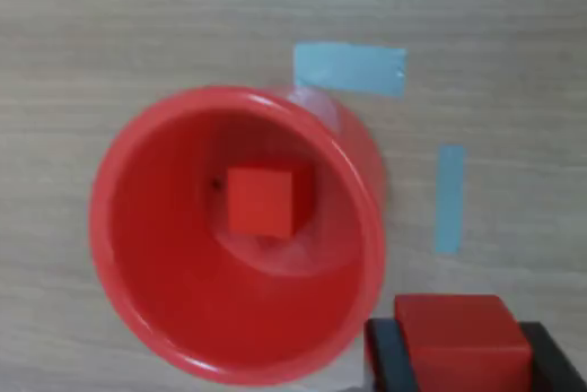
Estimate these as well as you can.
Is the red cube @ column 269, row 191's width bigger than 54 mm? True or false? False.
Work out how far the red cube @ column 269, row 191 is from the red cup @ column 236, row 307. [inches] 2 in.
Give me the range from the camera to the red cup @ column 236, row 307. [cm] 26 cm.
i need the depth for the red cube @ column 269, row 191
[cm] 25 cm.
